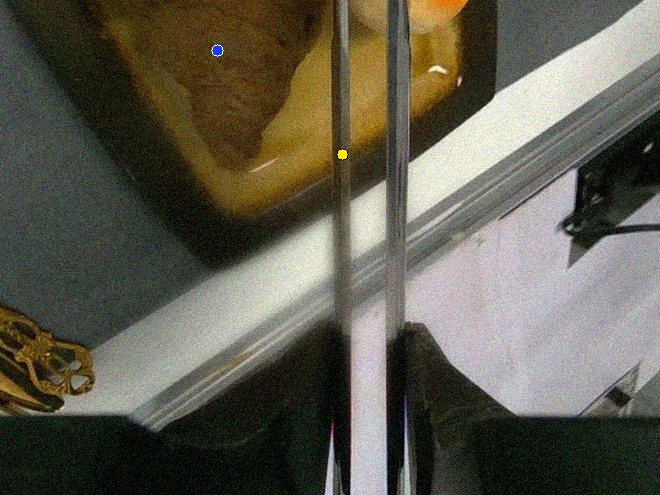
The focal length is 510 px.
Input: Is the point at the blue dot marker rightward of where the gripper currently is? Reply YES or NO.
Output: NO
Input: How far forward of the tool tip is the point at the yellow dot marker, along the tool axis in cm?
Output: 2.6 cm
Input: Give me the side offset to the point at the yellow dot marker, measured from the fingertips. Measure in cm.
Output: 0.7 cm left
